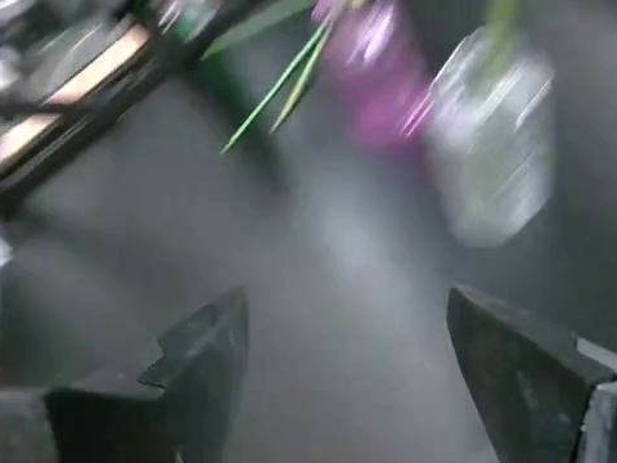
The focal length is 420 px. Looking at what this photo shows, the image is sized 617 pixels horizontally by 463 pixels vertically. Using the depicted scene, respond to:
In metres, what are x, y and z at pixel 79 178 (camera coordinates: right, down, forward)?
(-0.315, -0.073, 0.578)

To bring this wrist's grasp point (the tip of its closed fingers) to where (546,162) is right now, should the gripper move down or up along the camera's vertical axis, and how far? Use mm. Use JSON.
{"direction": "up", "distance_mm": 68}

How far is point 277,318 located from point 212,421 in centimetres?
27.3

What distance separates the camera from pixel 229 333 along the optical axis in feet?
0.28

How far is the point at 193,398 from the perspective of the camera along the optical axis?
0.07 m

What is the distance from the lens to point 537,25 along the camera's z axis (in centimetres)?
34.5

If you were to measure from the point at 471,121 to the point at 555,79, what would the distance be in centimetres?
17.1

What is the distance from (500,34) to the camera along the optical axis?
185 millimetres

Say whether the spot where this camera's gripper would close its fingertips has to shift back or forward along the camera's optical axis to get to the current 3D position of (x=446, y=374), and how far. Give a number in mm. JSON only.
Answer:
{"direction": "forward", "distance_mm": 163}

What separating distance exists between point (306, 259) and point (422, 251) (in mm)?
98

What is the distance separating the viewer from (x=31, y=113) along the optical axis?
0.56 m

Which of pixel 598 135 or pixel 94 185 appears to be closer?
pixel 598 135

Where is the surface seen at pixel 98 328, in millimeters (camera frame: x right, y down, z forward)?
(-220, 102, 440)

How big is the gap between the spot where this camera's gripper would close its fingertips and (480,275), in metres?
0.21

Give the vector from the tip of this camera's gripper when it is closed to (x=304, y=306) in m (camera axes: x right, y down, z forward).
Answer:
(-0.017, 0.043, 0.231)

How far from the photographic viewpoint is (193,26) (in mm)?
560

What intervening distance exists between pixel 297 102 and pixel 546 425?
41.1cm

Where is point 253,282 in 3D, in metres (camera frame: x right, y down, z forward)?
(-0.048, 0.045, 0.372)

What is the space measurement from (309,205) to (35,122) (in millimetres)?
550

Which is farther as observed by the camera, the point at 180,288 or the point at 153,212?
the point at 153,212

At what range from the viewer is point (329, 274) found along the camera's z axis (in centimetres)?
34.1

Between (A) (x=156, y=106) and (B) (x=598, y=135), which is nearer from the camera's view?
(B) (x=598, y=135)

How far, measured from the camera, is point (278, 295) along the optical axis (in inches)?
13.98

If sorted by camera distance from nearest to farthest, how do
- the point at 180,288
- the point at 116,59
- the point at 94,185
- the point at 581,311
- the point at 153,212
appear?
the point at 581,311, the point at 180,288, the point at 153,212, the point at 94,185, the point at 116,59

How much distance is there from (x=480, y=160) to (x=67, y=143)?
1.951ft

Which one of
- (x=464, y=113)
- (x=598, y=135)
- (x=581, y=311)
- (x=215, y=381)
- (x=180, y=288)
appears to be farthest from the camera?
(x=180, y=288)

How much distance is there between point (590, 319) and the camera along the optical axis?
247 millimetres
